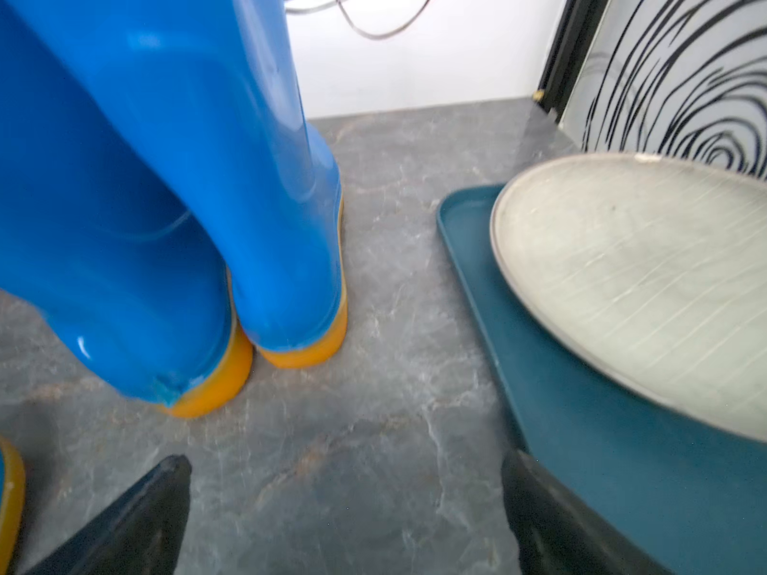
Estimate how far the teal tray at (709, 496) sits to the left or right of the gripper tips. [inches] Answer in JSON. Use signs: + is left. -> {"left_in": -5.9}
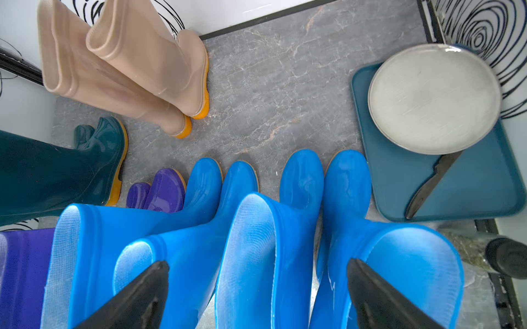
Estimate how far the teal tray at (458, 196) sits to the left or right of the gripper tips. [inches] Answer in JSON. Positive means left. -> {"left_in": -14.0}
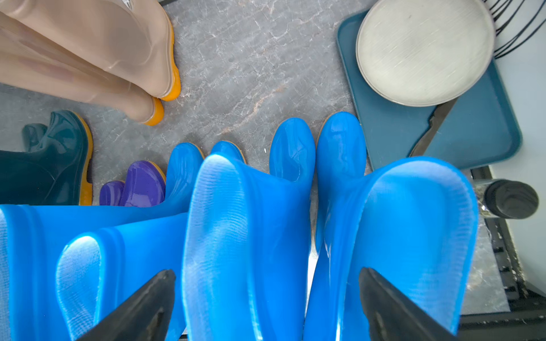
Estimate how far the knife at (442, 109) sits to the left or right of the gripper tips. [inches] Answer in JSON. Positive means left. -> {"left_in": -11.8}
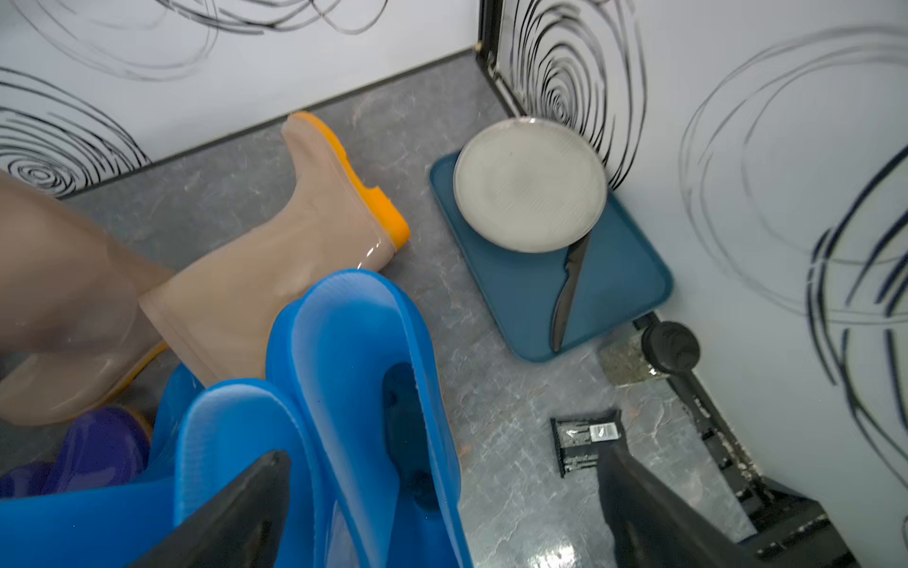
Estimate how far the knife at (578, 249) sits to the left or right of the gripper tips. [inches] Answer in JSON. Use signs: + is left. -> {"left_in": -6.8}
